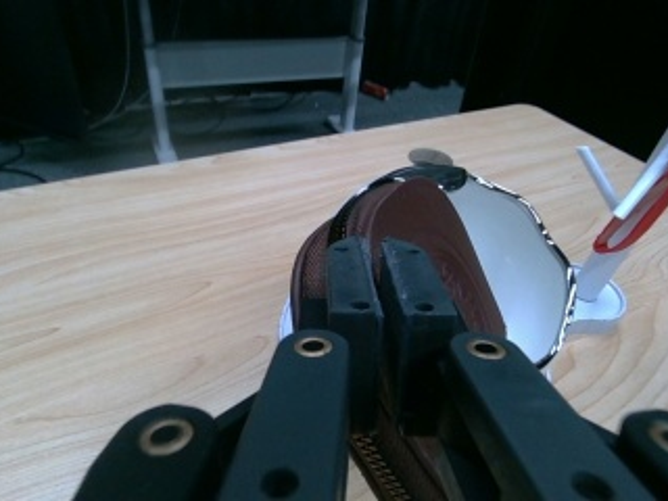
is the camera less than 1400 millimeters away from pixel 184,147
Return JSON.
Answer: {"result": false}
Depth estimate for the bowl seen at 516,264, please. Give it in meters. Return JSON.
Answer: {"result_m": 0.259}
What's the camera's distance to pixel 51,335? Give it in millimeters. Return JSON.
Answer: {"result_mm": 278}
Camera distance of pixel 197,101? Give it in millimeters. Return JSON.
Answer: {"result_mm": 2091}
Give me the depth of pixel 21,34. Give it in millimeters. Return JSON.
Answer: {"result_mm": 1268}
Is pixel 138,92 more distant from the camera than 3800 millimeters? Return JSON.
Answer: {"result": false}
